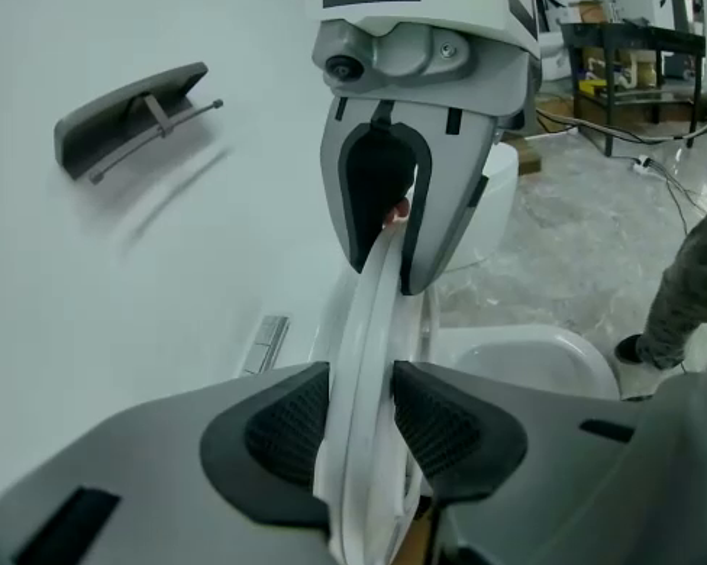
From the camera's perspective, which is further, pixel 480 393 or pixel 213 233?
pixel 213 233

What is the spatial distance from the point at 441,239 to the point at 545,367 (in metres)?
0.464

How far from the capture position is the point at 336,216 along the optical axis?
0.466 feet

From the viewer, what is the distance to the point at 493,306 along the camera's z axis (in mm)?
849

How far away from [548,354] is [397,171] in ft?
1.550

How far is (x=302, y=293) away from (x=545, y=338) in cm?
48.6

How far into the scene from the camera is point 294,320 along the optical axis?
274 millimetres

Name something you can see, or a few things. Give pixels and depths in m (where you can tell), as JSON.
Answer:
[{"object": "grey fixture", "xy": [135, 119]}, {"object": "toilet lid", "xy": [367, 357], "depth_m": 0.112}]

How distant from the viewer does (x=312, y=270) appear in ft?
1.047

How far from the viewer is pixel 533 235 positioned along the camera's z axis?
0.898 metres

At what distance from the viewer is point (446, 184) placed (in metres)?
0.082

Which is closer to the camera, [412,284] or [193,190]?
[412,284]

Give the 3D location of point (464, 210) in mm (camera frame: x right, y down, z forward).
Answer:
(49, -31, 87)

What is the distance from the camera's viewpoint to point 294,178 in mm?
595

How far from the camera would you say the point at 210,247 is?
0.383m

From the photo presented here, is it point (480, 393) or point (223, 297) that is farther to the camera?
point (223, 297)

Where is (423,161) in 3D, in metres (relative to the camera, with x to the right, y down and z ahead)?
(0.031, -0.053, 0.085)

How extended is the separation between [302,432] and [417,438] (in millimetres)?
50
